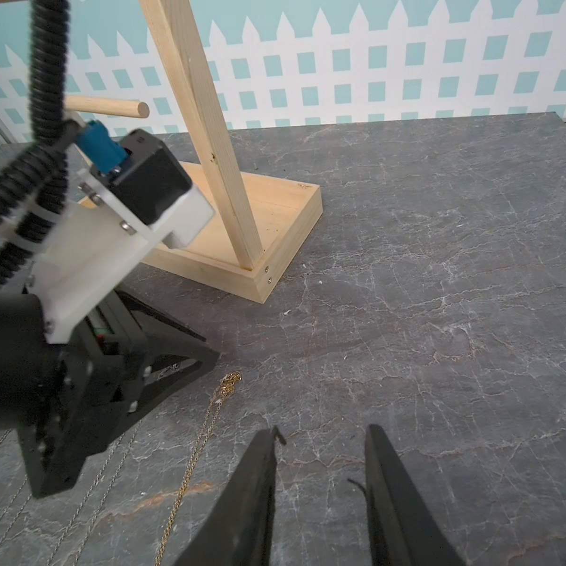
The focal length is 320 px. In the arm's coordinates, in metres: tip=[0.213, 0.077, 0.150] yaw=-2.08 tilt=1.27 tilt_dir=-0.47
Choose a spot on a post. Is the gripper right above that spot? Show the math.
Post: at (189, 77)
Going straight down, the gripper lands at: (347, 542)
Error right in the picture ≈ -0.078 m
Error up in the picture ≈ 0.191 m
Picture right, in the arm's axes = (cos(yaw), sin(yaw)) = (cos(-2.08), sin(-2.08)) = (-0.487, -0.873)
Picture up, in the arm's axes = (-sin(yaw), cos(yaw)) = (0.873, -0.487)
Move = error right * picture right + error up * picture up = -0.078 * (-0.487, -0.873) + 0.191 * (0.873, -0.487) = (0.205, -0.025) m
Target = tip + move = (0.213, 0.077) + (0.205, -0.025) = (0.418, 0.052) m
Distance to move = sqrt(0.205^2 + (-0.025)^2) = 0.207 m
Lined up (within 0.02 m)? 0.207 >= 0.02, so no
